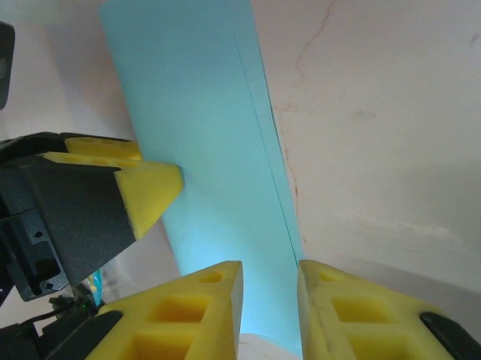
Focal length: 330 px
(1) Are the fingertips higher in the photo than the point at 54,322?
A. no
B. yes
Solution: B
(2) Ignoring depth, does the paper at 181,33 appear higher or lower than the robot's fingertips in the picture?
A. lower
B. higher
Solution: B
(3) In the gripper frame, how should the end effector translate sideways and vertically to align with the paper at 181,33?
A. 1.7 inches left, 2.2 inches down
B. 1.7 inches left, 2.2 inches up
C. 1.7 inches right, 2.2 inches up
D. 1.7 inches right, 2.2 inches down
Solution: B
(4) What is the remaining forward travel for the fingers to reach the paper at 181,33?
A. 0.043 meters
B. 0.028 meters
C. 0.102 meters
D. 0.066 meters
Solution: C
